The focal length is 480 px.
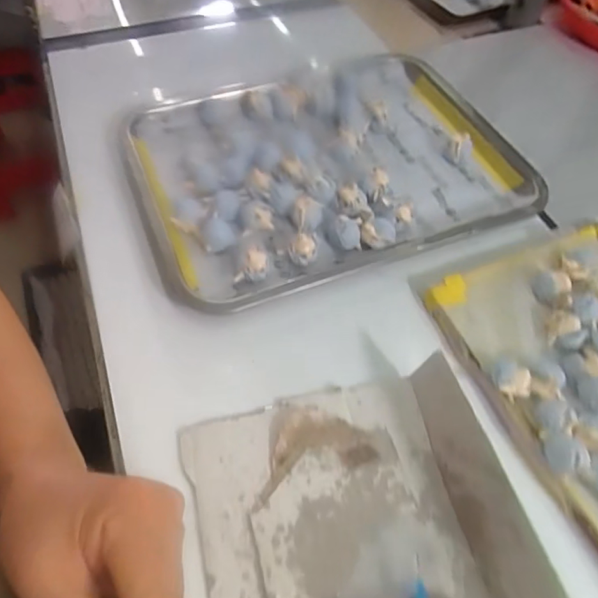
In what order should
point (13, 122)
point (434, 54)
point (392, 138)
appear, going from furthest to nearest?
point (13, 122)
point (434, 54)
point (392, 138)

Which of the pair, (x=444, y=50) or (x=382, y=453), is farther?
(x=444, y=50)

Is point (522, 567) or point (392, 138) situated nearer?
point (522, 567)

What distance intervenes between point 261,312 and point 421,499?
0.163m

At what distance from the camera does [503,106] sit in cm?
54.9

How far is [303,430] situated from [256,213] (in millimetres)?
179

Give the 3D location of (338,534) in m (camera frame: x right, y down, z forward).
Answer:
(0.022, 0.140, 0.300)

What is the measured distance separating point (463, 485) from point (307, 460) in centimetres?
9.4

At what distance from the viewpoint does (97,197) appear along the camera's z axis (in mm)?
438

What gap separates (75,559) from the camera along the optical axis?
0.191 m

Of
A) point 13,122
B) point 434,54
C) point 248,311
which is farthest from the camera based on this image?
point 13,122

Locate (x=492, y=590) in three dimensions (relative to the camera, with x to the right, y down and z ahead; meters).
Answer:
(0.106, 0.161, 0.289)

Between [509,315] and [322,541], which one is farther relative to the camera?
[509,315]

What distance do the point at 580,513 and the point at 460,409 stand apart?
0.097 m

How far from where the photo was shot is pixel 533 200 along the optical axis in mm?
450

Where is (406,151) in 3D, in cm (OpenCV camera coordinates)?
(10.7, -15.1, 49.2)

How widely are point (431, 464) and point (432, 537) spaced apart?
4.2cm

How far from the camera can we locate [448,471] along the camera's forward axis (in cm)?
31.6

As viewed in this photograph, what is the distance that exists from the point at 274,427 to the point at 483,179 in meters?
0.321

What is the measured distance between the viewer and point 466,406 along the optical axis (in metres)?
0.309

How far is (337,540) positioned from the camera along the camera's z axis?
29.8cm

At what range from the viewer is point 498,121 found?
533 mm

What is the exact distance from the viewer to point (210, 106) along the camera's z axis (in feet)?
1.603
